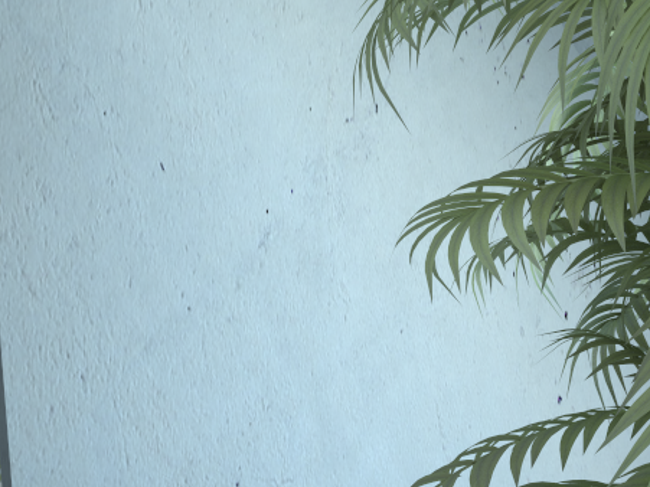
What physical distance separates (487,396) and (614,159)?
4.54 feet

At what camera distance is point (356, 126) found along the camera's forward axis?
7.28ft

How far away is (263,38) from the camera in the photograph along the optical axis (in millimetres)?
2087

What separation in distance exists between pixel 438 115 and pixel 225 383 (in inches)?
26.0

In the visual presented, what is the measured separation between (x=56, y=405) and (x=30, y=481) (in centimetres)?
11

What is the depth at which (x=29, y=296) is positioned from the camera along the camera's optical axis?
182 cm

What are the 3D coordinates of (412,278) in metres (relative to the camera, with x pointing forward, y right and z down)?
(2.30, 0.16, 0.06)

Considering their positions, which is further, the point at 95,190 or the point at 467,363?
the point at 467,363

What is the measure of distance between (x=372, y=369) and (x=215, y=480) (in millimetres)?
364

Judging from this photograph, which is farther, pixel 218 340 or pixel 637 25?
pixel 218 340

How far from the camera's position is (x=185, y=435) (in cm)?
199

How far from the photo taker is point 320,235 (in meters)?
2.17

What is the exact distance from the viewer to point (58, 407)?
1.85 m

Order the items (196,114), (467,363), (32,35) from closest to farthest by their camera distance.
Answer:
(32,35) → (196,114) → (467,363)

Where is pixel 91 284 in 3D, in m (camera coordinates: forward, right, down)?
(1.89, -0.34, 0.06)

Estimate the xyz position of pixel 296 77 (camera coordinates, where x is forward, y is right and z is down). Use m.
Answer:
(2.13, -0.05, -0.28)

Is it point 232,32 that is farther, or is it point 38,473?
point 232,32

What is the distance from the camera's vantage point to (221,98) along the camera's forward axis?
2035 millimetres

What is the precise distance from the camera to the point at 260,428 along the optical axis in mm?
2085

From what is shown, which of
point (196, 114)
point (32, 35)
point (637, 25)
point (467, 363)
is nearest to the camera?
point (637, 25)

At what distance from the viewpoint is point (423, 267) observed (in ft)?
7.61

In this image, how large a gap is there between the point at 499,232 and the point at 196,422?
0.75 m

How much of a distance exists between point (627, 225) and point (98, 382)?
862mm
